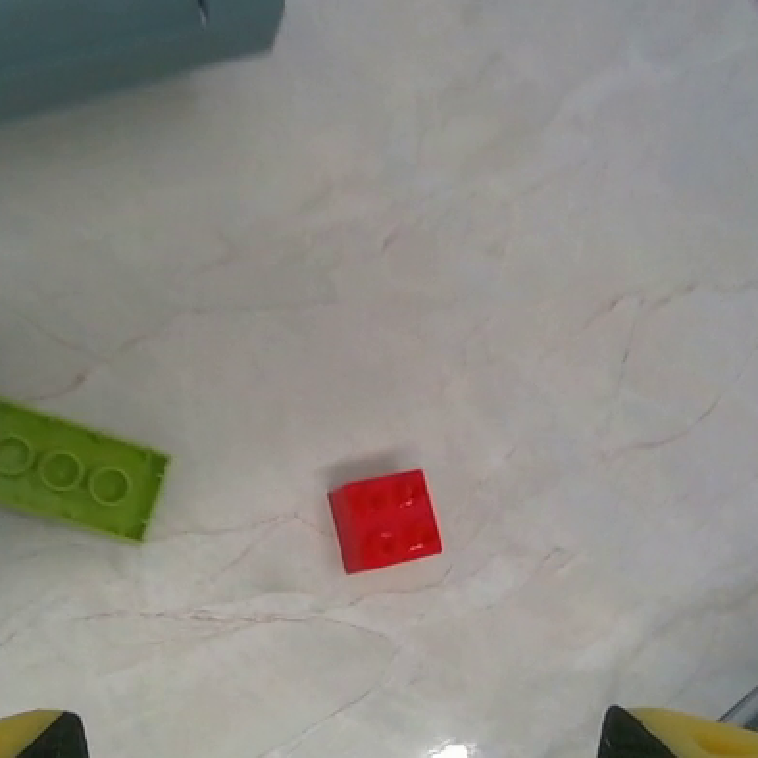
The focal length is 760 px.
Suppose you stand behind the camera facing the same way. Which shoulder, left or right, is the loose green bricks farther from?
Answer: right
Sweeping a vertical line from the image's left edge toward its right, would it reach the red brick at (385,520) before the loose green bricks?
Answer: no
